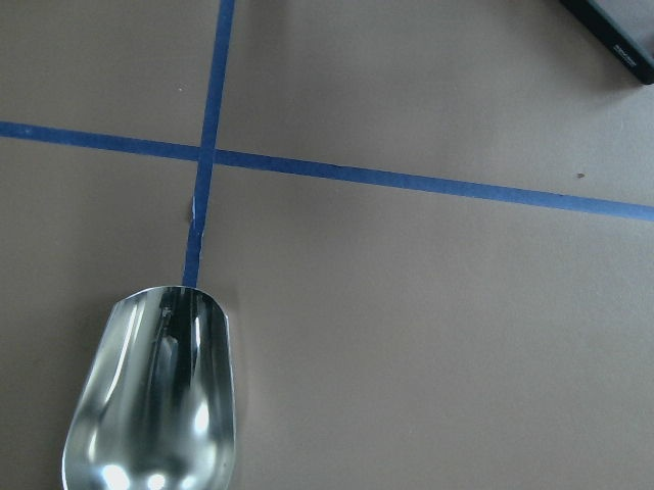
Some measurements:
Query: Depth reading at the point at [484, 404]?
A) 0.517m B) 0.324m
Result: B
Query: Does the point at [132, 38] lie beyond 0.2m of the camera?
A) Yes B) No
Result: A
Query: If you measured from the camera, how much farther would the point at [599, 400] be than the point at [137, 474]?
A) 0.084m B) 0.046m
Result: B
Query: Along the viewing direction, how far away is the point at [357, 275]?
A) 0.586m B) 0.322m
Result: B
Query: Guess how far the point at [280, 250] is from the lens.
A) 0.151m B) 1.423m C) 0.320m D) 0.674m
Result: C
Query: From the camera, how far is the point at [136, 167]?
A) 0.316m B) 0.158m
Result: A
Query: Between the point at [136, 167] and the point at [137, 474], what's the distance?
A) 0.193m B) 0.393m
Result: A
